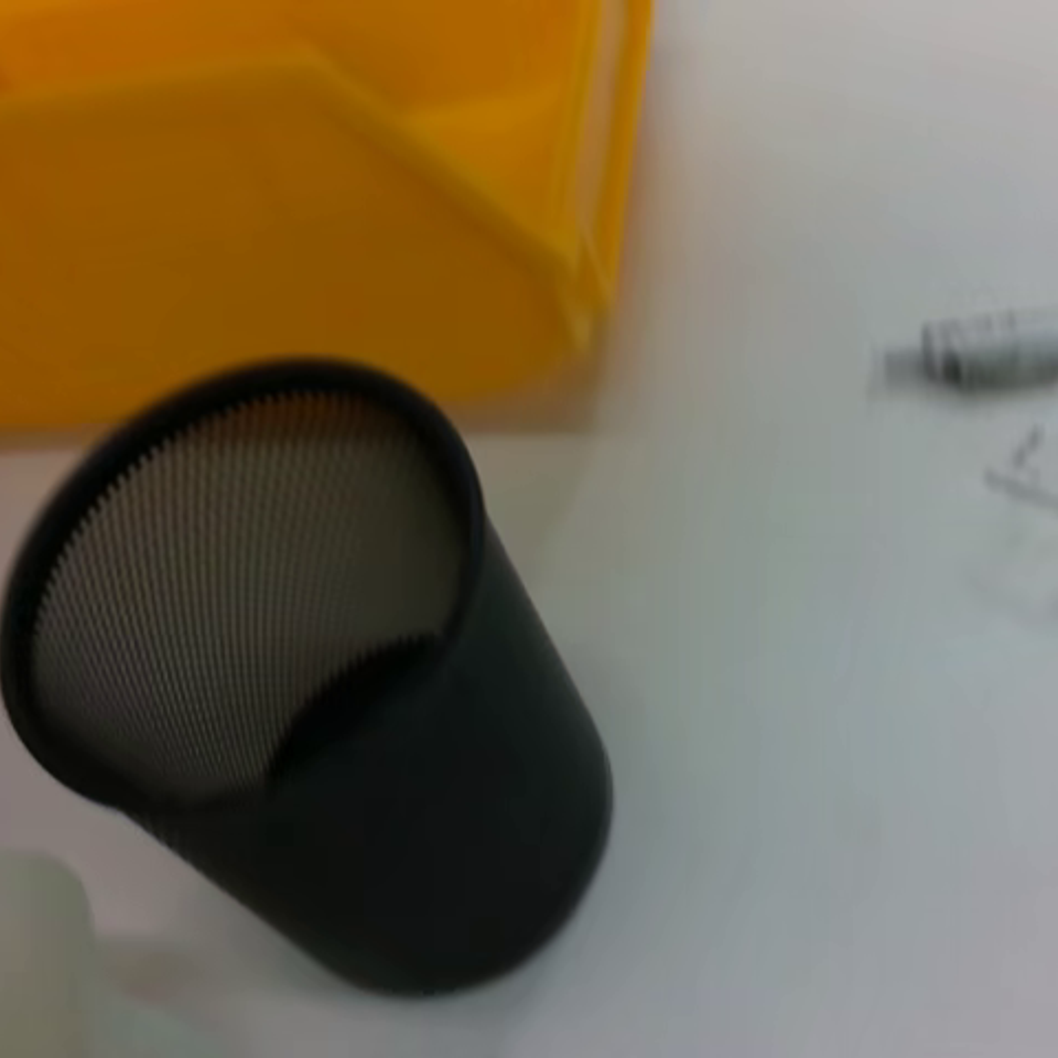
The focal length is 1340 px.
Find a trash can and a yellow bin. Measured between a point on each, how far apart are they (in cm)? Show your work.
Trash can: pixel (276, 649), depth ≈ 28.1 cm
Yellow bin: pixel (76, 208), depth ≈ 29.5 cm
Difference across the image ≈ 10.6 cm
Depth difference = 29.5 - 28.1 = 1.4 cm
Straight-line distance = √(difference across the image² + depth difference²) = √(10.6² + 1.4²) = 10.7 cm
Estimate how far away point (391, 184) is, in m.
0.272
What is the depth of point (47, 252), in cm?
31.1
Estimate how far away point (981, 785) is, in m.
0.265
